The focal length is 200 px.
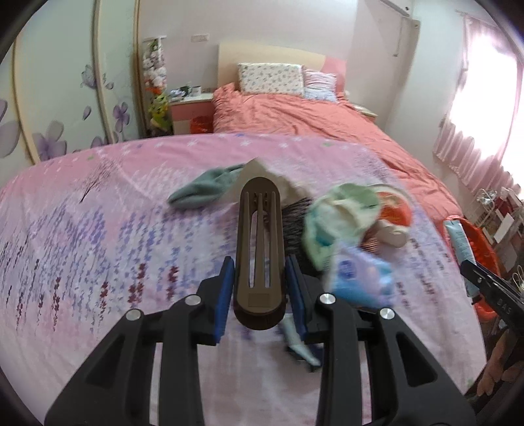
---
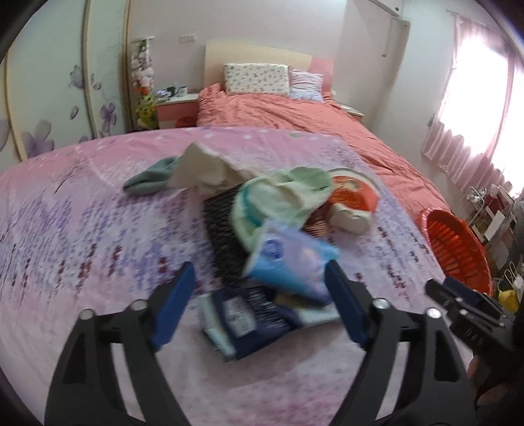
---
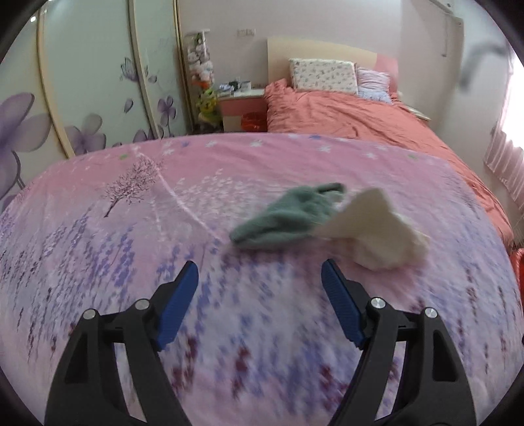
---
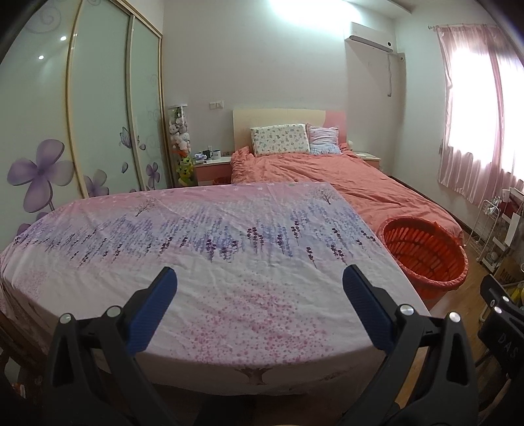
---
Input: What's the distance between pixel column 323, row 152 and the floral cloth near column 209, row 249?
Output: 2.163 meters.
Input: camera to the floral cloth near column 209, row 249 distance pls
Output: 0.375 meters.
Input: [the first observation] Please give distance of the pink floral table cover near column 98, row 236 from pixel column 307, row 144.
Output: 0.424 meters.
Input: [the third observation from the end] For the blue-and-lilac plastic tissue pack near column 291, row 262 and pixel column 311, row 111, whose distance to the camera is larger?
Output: Pixel column 311, row 111.
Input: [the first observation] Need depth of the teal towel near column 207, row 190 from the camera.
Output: 0.245 meters.
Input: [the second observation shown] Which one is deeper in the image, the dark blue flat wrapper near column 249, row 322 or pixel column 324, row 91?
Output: Pixel column 324, row 91.
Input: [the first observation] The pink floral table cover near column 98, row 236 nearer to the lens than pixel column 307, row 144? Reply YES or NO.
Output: YES.
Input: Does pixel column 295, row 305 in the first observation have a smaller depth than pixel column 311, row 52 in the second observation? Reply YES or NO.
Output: YES.
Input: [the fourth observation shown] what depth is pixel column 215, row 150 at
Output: 2.387 meters.
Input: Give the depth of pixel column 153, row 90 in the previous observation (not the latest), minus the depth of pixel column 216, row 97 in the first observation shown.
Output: -0.373 meters.
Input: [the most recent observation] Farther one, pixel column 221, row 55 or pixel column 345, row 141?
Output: Pixel column 345, row 141.
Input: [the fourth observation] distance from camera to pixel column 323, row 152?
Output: 2.205 meters.
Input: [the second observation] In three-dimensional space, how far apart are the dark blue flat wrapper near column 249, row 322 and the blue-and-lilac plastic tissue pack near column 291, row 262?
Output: 0.054 meters.
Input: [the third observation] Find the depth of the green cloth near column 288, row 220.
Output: 0.164 meters.
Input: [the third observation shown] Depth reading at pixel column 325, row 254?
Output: 0.167 meters.
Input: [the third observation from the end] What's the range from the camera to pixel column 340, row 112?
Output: 1.716 meters.
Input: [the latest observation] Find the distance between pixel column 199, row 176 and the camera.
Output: 2.167 meters.
